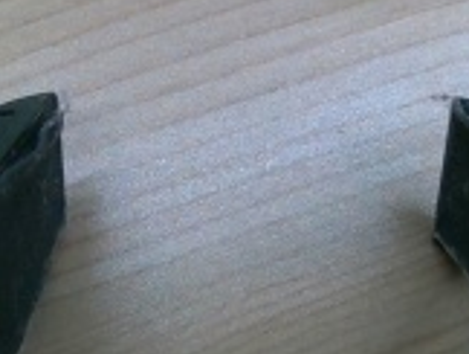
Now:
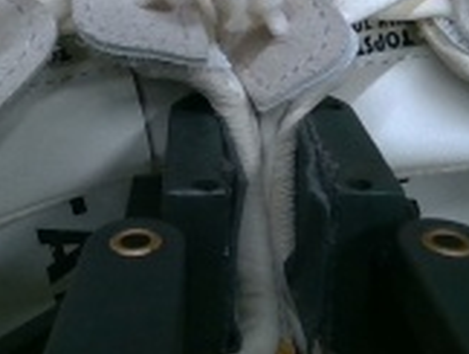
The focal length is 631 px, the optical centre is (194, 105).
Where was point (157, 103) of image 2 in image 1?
out of view
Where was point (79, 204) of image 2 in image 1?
out of view
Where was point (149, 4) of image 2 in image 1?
out of view
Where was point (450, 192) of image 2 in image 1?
out of view
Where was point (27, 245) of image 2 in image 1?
out of view
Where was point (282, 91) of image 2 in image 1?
out of view
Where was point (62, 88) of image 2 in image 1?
out of view
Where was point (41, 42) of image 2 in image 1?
out of view
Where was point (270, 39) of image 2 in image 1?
out of view
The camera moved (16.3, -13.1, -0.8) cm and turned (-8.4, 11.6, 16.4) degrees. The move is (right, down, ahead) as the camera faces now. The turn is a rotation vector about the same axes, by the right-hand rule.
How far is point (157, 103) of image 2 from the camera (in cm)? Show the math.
Match in image 1: out of view, so can't triangulate
Estimated depth ≈ 9.5 cm
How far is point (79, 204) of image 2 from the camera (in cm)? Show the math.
Match in image 1: out of view, so can't triangulate
Estimated depth ≈ 9.4 cm
